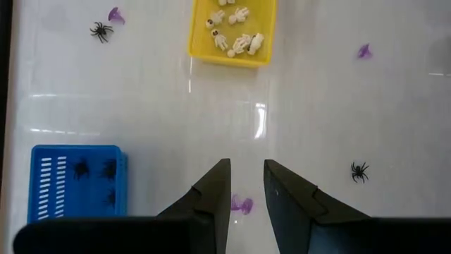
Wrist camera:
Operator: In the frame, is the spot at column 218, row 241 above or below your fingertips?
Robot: In the frame, the spot at column 218, row 241 is below the fingertips.
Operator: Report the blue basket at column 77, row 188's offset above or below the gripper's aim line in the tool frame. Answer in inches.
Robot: The TCP, moving up or down in the gripper's frame to center on the blue basket at column 77, row 188, needs to go 5.6in down.
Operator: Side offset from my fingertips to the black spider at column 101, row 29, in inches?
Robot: Taken left-right from the claw, the black spider at column 101, row 29 is located 8.3in to the left.
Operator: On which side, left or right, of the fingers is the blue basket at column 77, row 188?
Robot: Compared with the jaws, the blue basket at column 77, row 188 is off to the left.
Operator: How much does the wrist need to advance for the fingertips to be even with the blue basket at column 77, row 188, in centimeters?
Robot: The gripper's remaining advance to be level with the blue basket at column 77, row 188 is 19.0cm.
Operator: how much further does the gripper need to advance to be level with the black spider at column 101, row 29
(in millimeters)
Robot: Looking down the gripper's axis, the fingertips are behind the black spider at column 101, row 29 by 289mm.
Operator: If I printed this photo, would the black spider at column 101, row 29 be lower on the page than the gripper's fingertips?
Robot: No.
